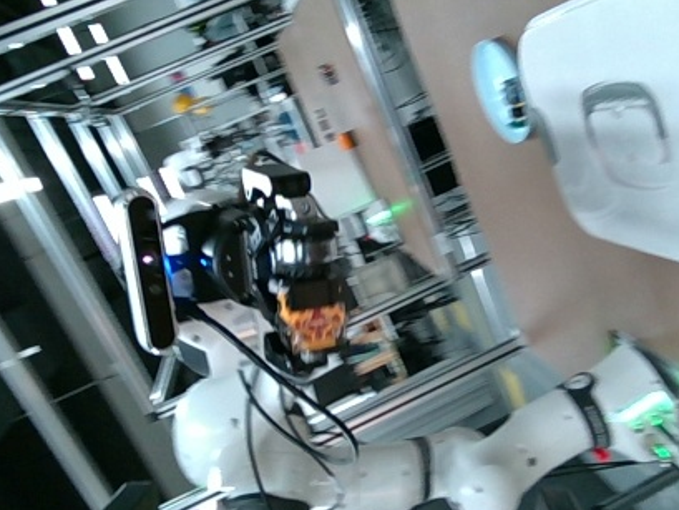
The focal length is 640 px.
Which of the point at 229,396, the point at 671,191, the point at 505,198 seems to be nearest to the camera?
the point at 671,191

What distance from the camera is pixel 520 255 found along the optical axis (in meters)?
1.417

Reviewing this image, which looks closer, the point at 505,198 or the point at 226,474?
the point at 226,474

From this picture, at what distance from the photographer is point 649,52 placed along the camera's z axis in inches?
17.82

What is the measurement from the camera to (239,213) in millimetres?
464

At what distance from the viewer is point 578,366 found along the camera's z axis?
1.359 metres

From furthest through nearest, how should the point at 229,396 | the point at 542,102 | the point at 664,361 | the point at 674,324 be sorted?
the point at 664,361 > the point at 674,324 > the point at 229,396 > the point at 542,102

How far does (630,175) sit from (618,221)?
69mm

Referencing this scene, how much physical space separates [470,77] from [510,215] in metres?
0.308

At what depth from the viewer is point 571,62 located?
562mm

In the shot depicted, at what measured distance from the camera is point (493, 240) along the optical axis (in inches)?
61.64

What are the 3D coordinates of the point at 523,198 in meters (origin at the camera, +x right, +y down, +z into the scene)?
(0.364, -0.111, 1.243)

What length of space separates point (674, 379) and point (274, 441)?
0.617 m

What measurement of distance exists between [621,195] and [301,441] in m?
0.492

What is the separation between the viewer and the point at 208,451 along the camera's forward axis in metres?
0.796

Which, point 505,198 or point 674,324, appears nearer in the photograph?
point 674,324

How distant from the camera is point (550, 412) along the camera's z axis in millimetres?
1013

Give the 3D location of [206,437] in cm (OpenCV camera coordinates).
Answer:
(-16.0, 22.3, 79.5)

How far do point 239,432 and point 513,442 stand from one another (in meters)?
0.444

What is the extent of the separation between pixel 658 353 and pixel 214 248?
795mm

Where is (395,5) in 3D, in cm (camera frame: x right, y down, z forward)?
(13.4, -58.1, 150.1)

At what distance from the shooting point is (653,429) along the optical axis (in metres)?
1.002

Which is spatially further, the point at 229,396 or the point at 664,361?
the point at 664,361
